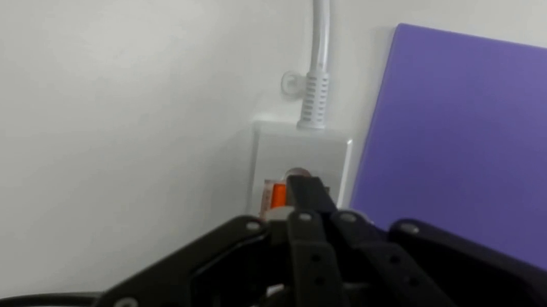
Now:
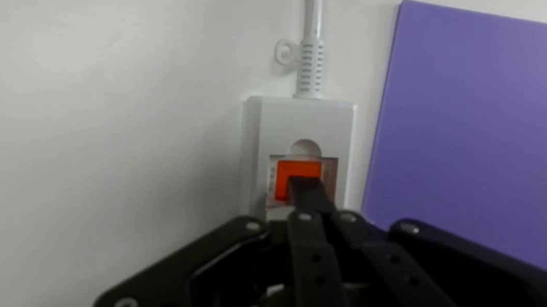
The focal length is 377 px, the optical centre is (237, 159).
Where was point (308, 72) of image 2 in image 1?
[311, 103]
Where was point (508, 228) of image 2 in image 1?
hidden
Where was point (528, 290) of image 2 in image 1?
on the gripper
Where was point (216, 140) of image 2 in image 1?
[224, 157]
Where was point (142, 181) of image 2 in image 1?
[157, 188]
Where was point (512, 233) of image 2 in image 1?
hidden
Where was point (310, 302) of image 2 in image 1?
on the gripper
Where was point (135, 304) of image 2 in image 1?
on the gripper
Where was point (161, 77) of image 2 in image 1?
[178, 98]
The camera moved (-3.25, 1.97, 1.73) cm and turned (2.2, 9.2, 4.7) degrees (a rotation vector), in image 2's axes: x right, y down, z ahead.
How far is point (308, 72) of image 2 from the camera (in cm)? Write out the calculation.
In image 1: (311, 103)
Lens distortion: small
Without the rotation = (311, 103) rotated by (-2.2, -9.2, -4.7) degrees = (245, 115)
Parallax in x = 245 − 308 = -63 px
Pixels from centre = 245 − 237 = 8 px
Depth = (focal length × move right − pixels from centre × move ahead) ÷ parallax = (377 × (-3.25) − 8 × 1.73) ÷ (-63) = (-1225.25 − 13.84) ÷ (-63) = -1239.09 ÷ (-63) = 19.7 cm
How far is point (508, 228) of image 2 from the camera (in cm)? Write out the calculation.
In image 1: hidden, so can't triangulate
Depth by eye ≈ 23.5 cm
